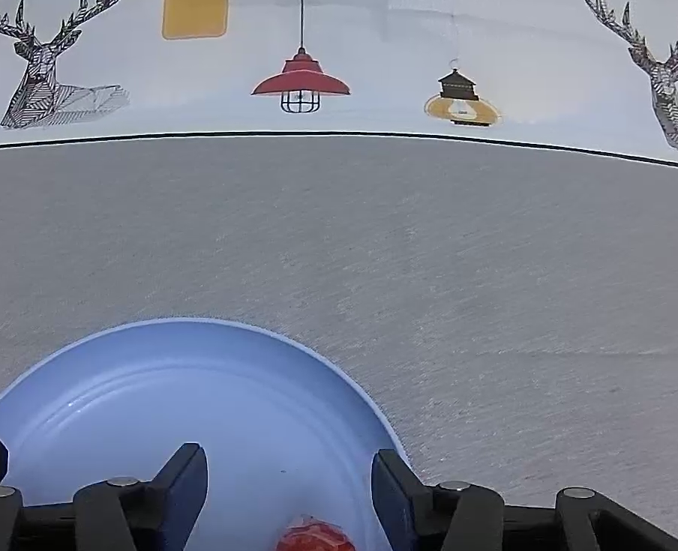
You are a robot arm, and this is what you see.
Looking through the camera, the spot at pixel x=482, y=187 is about 0.39 m away.
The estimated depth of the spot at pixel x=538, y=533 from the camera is 0.08 m.
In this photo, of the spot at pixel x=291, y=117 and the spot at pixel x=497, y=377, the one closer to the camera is the spot at pixel x=497, y=377.
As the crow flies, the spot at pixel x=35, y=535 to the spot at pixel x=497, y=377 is 0.23 m.
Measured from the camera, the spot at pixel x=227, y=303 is 0.30 m away.
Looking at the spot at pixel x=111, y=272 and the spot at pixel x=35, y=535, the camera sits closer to the spot at pixel x=35, y=535.
